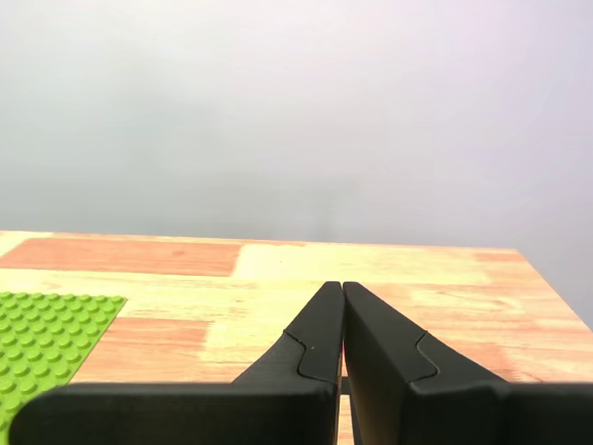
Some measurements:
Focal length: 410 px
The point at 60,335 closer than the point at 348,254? yes
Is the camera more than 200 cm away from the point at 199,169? no
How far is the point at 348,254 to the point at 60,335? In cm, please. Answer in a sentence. The straight-line distance between the point at 348,254 and the point at 60,335 is 31.4 cm.
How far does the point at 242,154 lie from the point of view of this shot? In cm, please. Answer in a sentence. By my estimate, the point at 242,154 is 100.8 cm from the camera.
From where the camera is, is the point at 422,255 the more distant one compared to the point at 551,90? no
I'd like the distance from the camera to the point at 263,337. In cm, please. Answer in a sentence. The estimated depth of the point at 263,337 from the camera is 36.6 cm.
